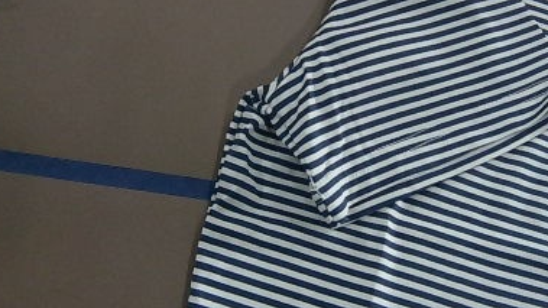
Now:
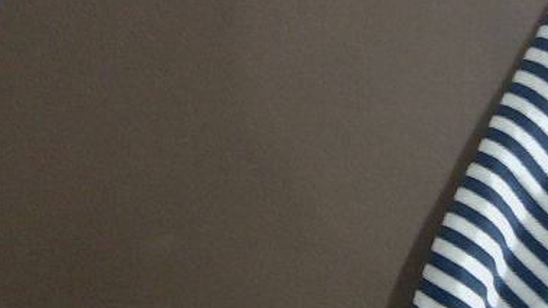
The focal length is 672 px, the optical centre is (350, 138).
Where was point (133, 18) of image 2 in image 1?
out of view
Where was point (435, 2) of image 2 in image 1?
out of view
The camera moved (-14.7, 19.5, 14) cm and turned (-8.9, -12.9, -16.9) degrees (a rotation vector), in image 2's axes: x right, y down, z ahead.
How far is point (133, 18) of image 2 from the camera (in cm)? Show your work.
In image 1: out of view, so can't triangulate
Estimated depth ≈ 17.3 cm
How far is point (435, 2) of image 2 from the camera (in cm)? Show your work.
In image 1: out of view, so can't triangulate
Estimated depth ≈ 17.7 cm
